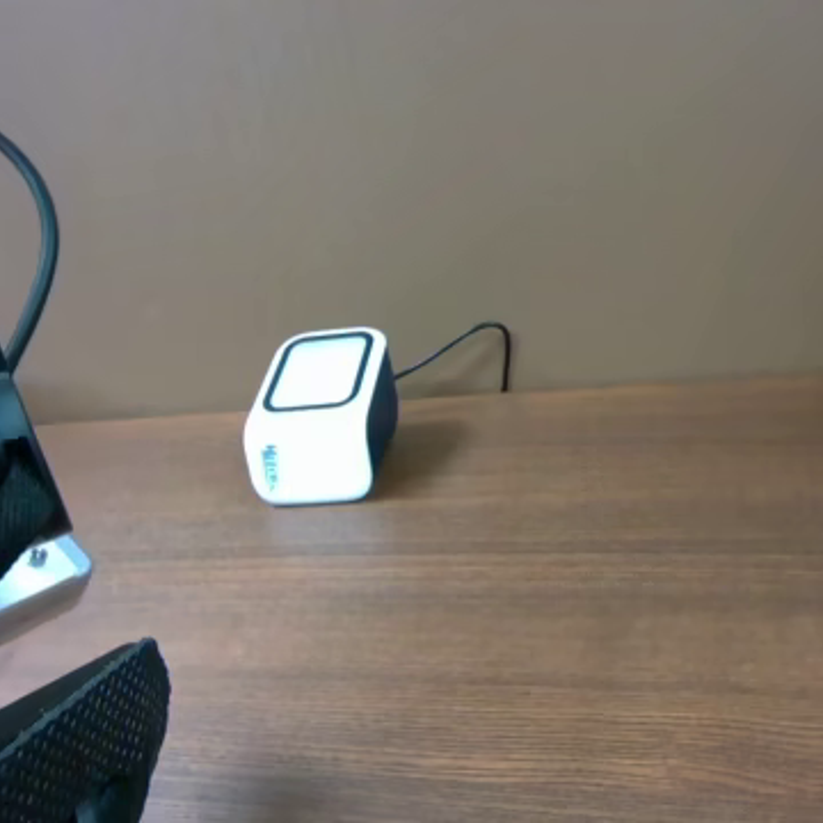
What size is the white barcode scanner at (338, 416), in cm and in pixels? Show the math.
Actual span: about 10.3 cm
Edges: (248, 416), (396, 416)
Span in pixels = 396 - 248 = 148 px
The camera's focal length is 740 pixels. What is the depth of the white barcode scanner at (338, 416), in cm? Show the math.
Distance from the camera = focal length * actual span / span in pixels = 740 * 10.3 / 148 = 51.5 cm
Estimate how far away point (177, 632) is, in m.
0.41
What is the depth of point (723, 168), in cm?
54.5
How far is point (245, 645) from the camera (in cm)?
39.3
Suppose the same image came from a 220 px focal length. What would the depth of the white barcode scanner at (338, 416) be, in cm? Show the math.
Distance from the camera = focal length * actual span / span in pixels = 220 * 10.3 / 148 = 15.3 cm
